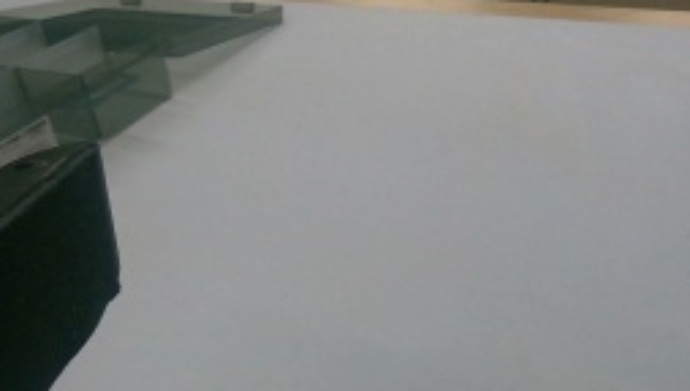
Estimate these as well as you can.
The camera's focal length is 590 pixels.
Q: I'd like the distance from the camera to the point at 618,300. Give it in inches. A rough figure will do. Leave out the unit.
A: 8
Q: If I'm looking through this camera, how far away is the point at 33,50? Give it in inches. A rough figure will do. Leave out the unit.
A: 15
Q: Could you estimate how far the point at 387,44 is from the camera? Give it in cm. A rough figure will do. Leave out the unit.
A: 41
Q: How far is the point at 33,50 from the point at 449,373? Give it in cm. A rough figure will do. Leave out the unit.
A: 34
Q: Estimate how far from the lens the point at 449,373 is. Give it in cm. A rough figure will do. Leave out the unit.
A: 18
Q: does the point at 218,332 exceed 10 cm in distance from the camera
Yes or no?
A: yes
